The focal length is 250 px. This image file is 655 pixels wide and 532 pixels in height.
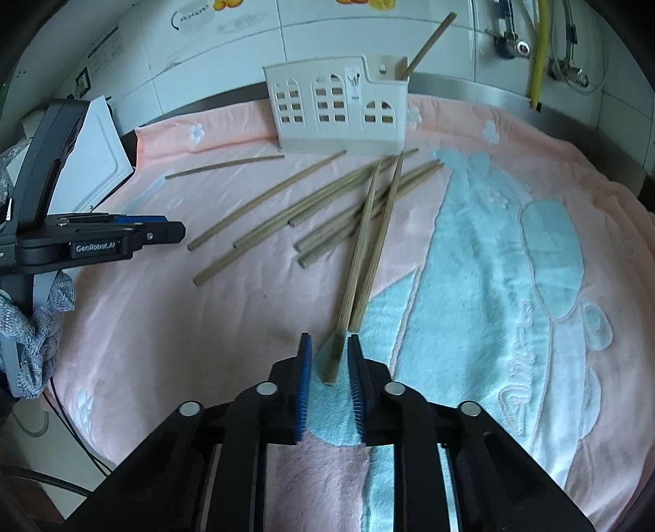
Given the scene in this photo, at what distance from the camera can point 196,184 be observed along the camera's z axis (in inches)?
12.42

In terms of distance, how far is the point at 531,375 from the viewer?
10.6 cm

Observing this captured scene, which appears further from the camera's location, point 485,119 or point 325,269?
point 485,119

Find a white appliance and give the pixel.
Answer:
(94, 163)

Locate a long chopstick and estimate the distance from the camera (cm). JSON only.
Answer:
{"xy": [356, 269], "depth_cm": 17.3}

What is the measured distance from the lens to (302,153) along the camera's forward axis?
1.091ft

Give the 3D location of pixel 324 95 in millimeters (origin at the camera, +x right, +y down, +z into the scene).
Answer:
(-4, -233, 260)

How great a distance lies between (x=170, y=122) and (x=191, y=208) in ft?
1.063

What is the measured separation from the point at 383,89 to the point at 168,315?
1.070ft

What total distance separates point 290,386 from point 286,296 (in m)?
0.093

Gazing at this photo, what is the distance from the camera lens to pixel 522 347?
0.118m

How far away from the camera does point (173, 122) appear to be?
387mm

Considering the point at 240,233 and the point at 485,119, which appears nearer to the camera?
the point at 240,233

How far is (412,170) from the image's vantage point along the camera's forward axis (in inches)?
10.61

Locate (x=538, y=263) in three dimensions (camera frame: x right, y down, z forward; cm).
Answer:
(18.1, -1.2, 15.8)

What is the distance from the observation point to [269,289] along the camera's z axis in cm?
17.2

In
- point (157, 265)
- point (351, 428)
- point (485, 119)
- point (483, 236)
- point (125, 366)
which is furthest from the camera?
point (485, 119)

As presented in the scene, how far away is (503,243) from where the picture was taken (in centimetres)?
17.7

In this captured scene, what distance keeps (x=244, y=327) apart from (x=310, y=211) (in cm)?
12.3
